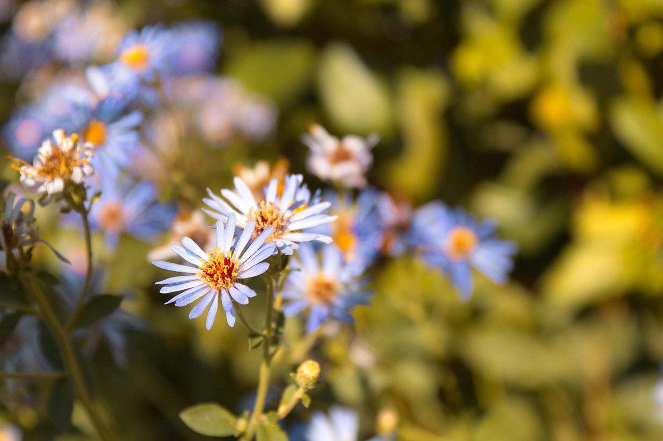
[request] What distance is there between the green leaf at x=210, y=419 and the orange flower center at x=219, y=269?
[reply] 0.04 m
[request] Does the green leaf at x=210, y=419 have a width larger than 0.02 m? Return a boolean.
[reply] false
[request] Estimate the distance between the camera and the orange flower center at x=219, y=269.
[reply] 0.21 m
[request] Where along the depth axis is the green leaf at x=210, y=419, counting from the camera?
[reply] 0.22 m
